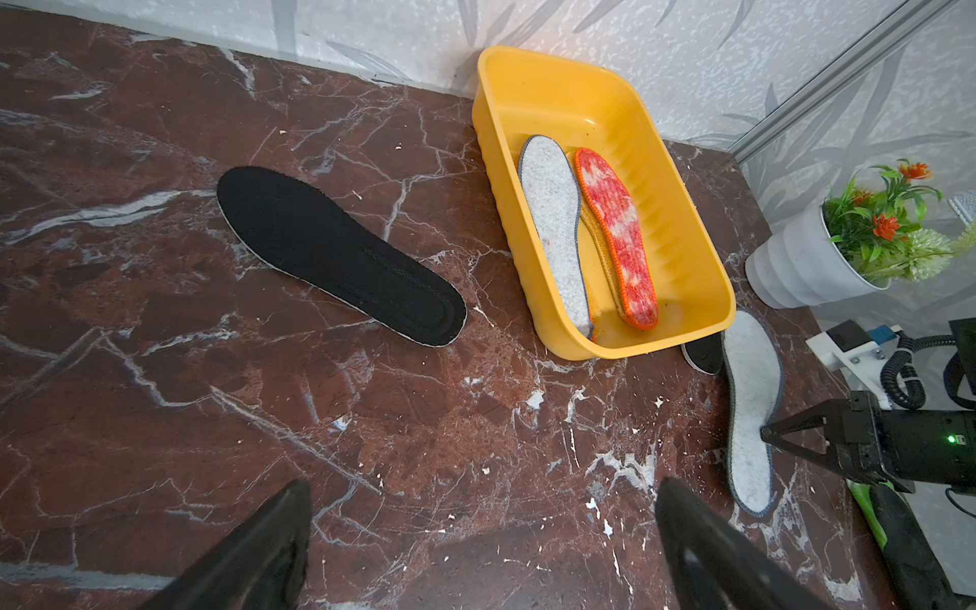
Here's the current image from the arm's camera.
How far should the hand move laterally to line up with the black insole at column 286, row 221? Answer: Left 17.3 cm
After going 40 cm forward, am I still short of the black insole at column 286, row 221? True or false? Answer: False
